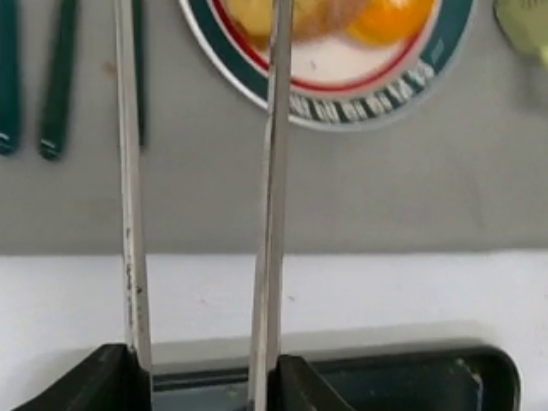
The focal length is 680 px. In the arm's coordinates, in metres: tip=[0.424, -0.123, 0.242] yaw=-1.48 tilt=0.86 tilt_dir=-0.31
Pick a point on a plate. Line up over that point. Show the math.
Plate: pixel (350, 86)
Spot straight below the gripper: (43, 275)
Gap right in the image ≈ 0.174 m
Gap up in the image ≈ 0.107 m
Image right, in the arm's axes = (cos(yaw), sin(yaw)) = (cos(-1.48), sin(-1.48)) = (0.091, -0.996)
Image up, in the arm's axes = (-sin(yaw), cos(yaw)) = (0.996, 0.091)
Move = gap right × image right + gap up × image up = 0.174 × (0.091, -0.996) + 0.107 × (0.996, 0.091) = (0.122, -0.164) m
New position = tip + move = (0.424, -0.123) + (0.122, -0.164) = (0.546, -0.287) m
Distance to move = √(0.122² + (-0.164)²) = 0.204 m
Lined up before the move (within 0.02 m)? 0.204 ≥ 0.02, so no
